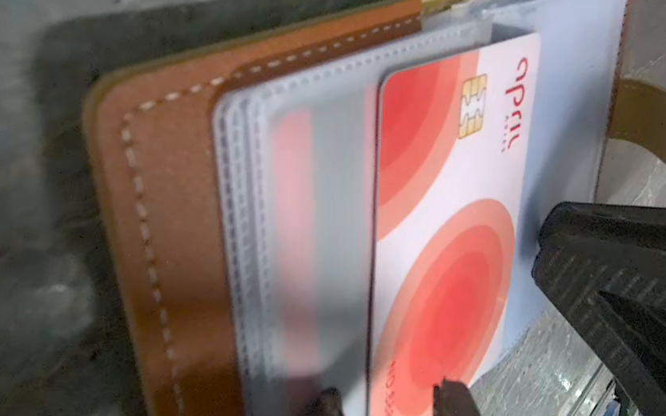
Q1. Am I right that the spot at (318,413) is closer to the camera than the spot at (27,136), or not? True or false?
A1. false

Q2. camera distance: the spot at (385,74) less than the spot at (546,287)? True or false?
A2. true

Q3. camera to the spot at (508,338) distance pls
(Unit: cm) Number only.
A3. 15.3

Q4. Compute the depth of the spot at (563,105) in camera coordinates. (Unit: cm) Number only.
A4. 13.4

